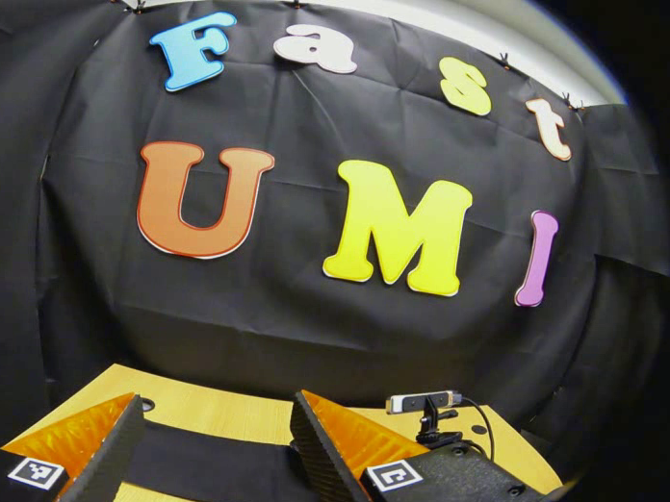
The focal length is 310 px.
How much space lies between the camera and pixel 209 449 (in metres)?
0.395

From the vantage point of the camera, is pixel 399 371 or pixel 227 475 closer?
pixel 227 475

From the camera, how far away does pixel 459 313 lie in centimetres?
77.0

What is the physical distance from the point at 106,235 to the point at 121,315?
228 mm

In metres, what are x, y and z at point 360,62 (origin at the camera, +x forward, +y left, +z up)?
(0.747, -0.133, 0.614)

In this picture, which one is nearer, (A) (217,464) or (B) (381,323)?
(A) (217,464)

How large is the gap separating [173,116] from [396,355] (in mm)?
876

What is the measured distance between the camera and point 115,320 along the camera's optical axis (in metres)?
0.573

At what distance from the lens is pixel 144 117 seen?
0.616 m

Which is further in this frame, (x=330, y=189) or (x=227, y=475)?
(x=330, y=189)

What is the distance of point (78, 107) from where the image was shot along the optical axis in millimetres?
533

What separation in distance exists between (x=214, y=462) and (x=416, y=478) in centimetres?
48.8

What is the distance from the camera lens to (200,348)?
2.025 ft

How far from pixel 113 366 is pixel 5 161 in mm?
686

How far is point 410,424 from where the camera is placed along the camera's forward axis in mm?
684

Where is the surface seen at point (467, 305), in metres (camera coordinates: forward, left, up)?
(0.777, -0.371, -0.151)

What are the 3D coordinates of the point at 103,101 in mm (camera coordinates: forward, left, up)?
(557, 555, 485)

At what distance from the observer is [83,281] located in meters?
0.555

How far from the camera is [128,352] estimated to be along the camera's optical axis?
1.948 ft

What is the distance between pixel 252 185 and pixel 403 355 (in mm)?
589

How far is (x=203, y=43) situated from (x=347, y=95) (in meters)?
0.460
